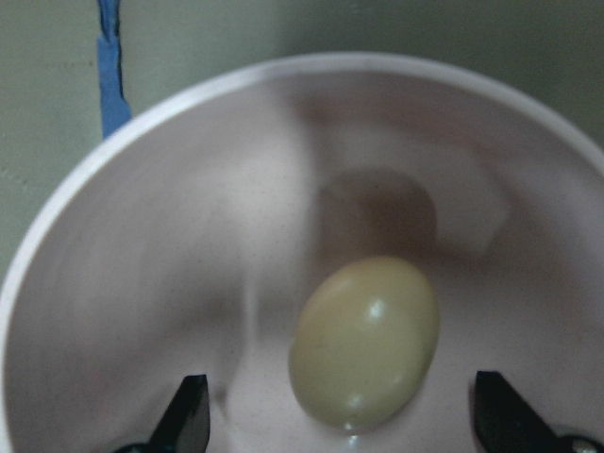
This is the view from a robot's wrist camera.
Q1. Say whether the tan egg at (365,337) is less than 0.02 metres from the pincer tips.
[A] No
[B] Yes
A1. [A] No

